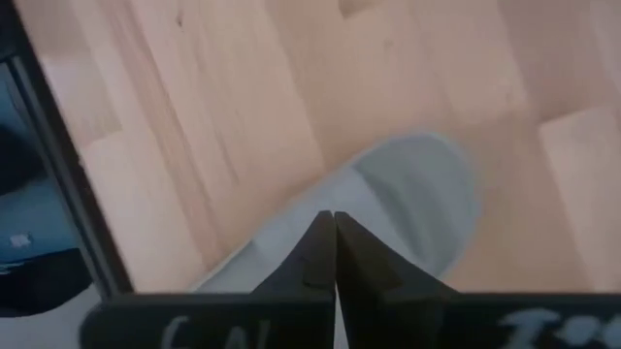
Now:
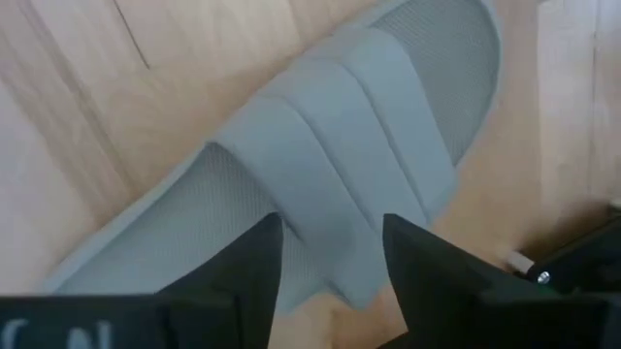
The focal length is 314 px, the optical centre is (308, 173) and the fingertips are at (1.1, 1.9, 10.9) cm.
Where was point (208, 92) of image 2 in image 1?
[269, 196]
